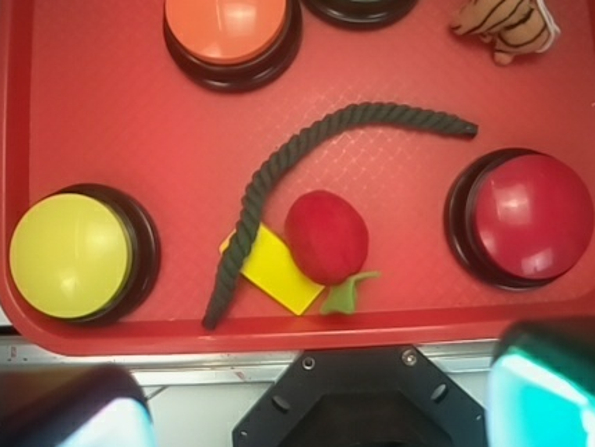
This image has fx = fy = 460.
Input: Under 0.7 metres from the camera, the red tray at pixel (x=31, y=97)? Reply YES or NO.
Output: YES.
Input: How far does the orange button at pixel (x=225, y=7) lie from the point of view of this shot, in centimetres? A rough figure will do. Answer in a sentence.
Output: The orange button at pixel (x=225, y=7) sits 26 centimetres from the camera.
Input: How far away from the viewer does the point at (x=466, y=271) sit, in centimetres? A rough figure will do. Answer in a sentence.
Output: From the lens, the point at (x=466, y=271) is about 28 centimetres away.
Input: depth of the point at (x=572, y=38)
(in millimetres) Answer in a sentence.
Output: From the lens, the point at (x=572, y=38) is about 286 millimetres away.
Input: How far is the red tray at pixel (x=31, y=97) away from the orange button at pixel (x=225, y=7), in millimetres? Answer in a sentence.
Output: Measured point to point, the red tray at pixel (x=31, y=97) and the orange button at pixel (x=225, y=7) are 143 millimetres apart.
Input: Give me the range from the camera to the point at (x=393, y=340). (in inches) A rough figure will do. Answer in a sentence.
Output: The point at (x=393, y=340) lies at roughly 10 inches from the camera.
